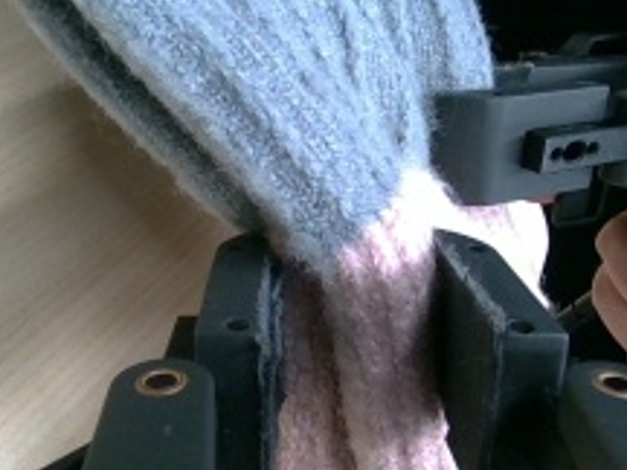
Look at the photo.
Pixel (152, 277) is more remote from the camera than pixel (274, 303) by 65 mm.
Measured from the camera, pixel (431, 27) sits behind pixel (338, 372) by 41 mm.
A string stretched from pixel (431, 27) to pixel (329, 465) would measure 90 mm.
